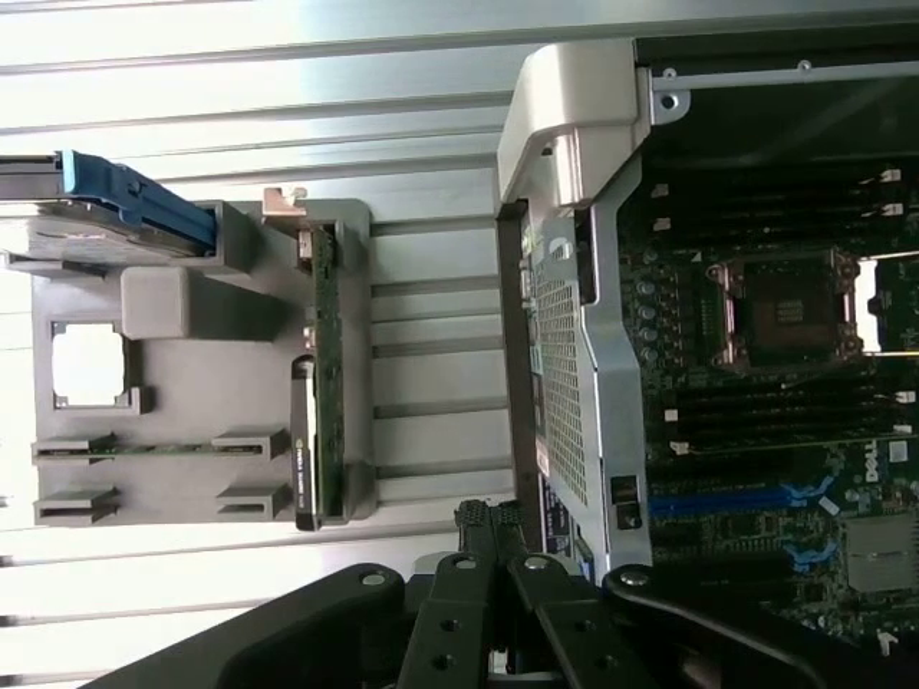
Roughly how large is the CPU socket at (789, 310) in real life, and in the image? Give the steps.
Real size ≈ 8.2 cm
Edges: (723, 316), (853, 306)
Apparent size = √((853 − 723)² + (316 − 306)²) = 130 px
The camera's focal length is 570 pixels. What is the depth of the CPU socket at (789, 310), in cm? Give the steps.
Distance from the camera = focal length × real size / apparent size = 570 × 8.2 / 130 = 36.0 cm
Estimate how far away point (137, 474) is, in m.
0.364
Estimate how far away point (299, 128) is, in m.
0.368
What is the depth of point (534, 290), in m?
0.319
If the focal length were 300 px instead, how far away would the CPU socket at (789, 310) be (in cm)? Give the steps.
Distance from the camera = focal length × real size / apparent size = 300 × 8.2 / 130 = 18.9 cm
